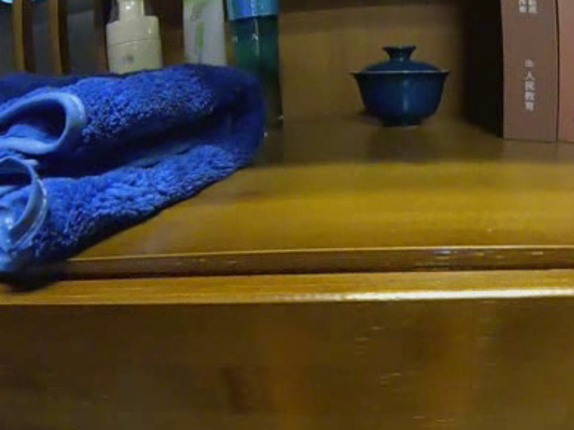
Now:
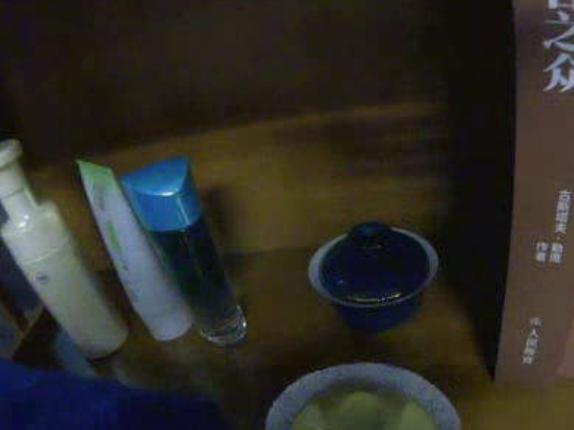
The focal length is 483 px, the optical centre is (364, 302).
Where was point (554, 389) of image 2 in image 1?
[561, 144]
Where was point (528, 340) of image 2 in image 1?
[527, 84]
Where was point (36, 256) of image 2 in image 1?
[130, 41]
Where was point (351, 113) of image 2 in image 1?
[388, 10]
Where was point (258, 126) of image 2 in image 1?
[318, 14]
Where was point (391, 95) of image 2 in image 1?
[418, 1]
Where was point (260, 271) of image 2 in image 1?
[297, 122]
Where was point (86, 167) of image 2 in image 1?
out of view
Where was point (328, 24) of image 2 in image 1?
out of view
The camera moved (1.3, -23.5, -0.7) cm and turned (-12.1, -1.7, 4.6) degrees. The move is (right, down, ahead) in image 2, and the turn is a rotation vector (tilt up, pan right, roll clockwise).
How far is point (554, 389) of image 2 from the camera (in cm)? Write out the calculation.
Same point in image 1: (561, 144)
Lens distortion: too large to triangulate
Estimated depth ≈ 25.0 cm
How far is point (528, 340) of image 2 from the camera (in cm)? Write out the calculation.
Same point in image 1: (527, 84)
Lens distortion: too large to triangulate
Estimated depth ≈ 22.7 cm
